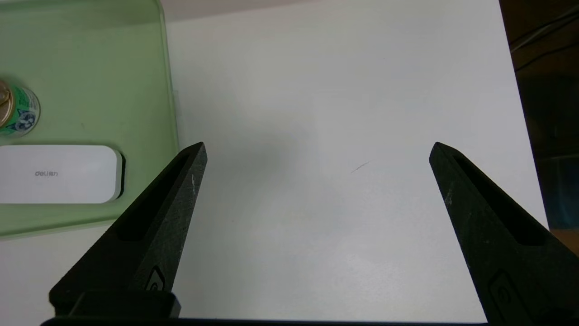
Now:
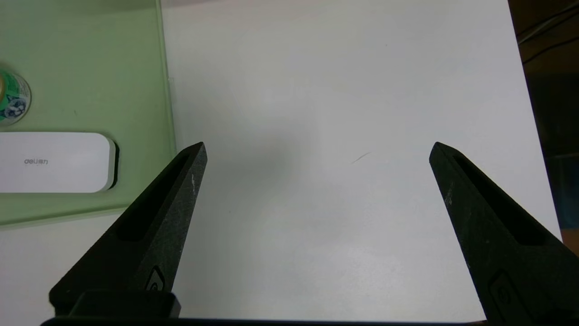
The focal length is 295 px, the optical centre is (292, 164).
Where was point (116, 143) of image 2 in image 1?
[122, 154]
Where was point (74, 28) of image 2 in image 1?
[81, 42]
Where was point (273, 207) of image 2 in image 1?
[275, 215]
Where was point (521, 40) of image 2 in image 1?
[514, 47]
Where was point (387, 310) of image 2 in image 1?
[385, 315]
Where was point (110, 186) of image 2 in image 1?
[117, 196]
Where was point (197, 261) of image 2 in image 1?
[201, 269]
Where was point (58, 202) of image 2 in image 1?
[67, 212]
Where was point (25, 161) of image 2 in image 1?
[35, 173]
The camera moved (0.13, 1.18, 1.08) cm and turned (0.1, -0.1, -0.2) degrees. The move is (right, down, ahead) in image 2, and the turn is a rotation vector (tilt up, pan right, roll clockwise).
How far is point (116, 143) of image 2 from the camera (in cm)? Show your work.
Match in image 1: (122, 154)
Lens distortion: small
Corrected for the turn = (122, 154) rotated by (-0.1, 0.1, 0.2) degrees = (123, 154)
Shift in y = 154 - 143 = 11 px
Pixels from centre = 154 - 164 = -10 px
Depth = (focal length * move down - pixels from centre * move ahead) / shift = (295 * 1.18 - (-10) * 1.08) / 11 = (348.1 - (-10.8)) / 11 = 358.9 / 11 = 32.6 cm
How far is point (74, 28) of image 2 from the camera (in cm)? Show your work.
Match in image 1: (81, 42)
Lens distortion: small
Corrected for the turn = (81, 42) rotated by (-0.1, 0.1, 0.2) degrees = (82, 42)
Shift in y = 42 - 28 = 14 px
Pixels from centre = 42 - 164 = -122 px
Depth = (focal length * move down - pixels from centre * move ahead) / shift = (295 * 1.18 - (-122) * 1.08) / 14 = (348.1 - (-131.76)) / 14 = 479.86 / 14 = 34.3 cm
